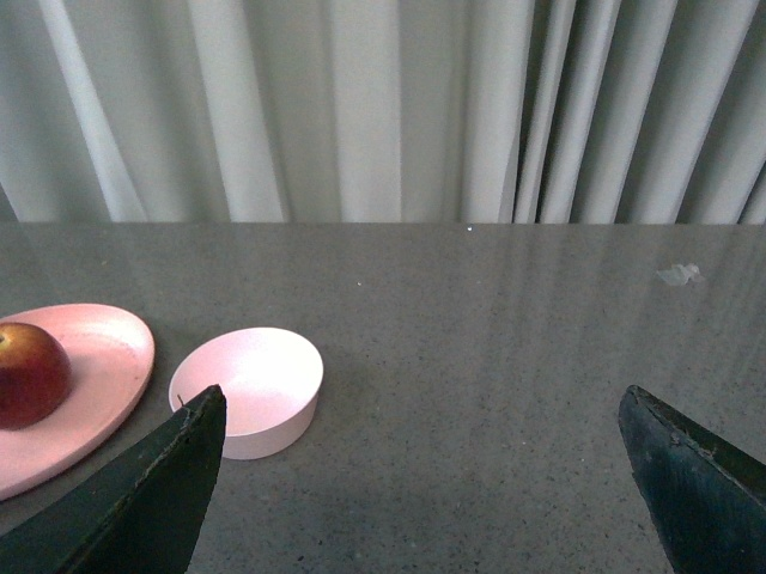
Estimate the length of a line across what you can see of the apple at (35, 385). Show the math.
Physical size ~ 7.8 cm
Endpoints: (35, 325), (35, 421)
Apparent size = 421 - 325 = 96 px
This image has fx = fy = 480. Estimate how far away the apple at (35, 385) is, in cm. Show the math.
Distance from the camera = focal length * physical size / apparent size = 480 * 7.8 / 96 = 39.0 cm
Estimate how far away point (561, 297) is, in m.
0.551
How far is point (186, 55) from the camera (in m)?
0.622
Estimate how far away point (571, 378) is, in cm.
43.8
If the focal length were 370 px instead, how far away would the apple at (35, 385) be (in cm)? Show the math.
Distance from the camera = focal length * physical size / apparent size = 370 * 7.8 / 96 = 30.1 cm
